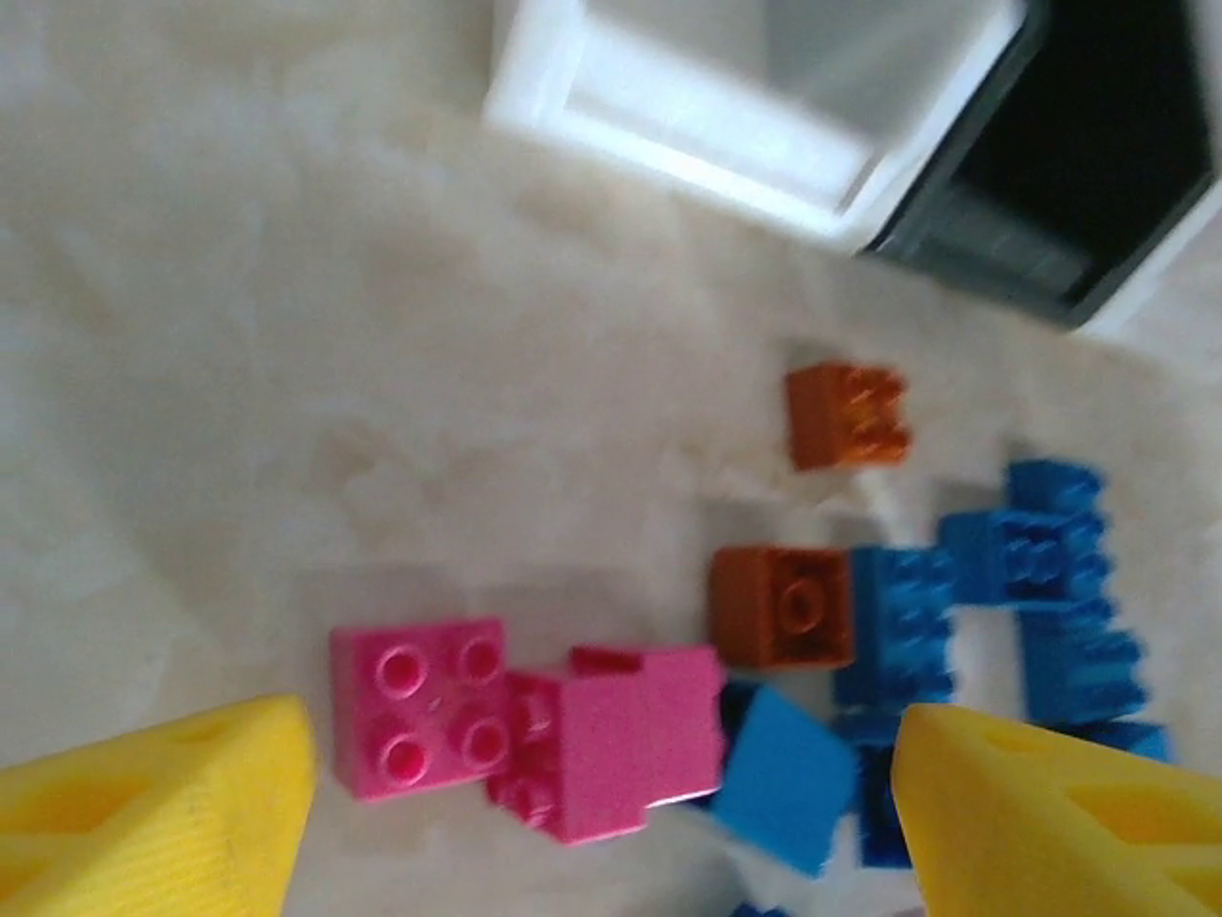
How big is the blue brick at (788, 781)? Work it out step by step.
Real size ≈ 3.2 cm
Edges: (758, 848), (816, 721)
Apparent size = sqrt((816 - 758)^2 + (848 - 721)^2) = 140 px
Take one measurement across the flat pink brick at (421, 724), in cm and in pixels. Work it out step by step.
Real size ≈ 3.1 cm
Edges: (415, 626), (426, 789)
Apparent size = sqrt((426 - 415)^2 + (789 - 626)^2) = 163 px
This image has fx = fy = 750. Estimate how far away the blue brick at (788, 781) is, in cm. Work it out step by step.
Distance = focal length * real size / apparent size = 750 * 3.2 / 140 = 17.1 cm
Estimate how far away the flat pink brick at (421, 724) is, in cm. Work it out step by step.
Distance = focal length * real size / apparent size = 750 * 3.1 / 163 = 14.3 cm
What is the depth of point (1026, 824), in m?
0.067
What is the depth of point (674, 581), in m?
0.205
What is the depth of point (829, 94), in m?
0.230
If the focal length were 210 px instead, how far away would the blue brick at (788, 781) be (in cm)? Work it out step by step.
Distance = focal length * real size / apparent size = 210 * 3.2 / 140 = 4.8 cm
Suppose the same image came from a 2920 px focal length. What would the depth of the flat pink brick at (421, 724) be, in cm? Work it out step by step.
Distance = focal length * real size / apparent size = 2920 * 3.1 / 163 = 55.5 cm
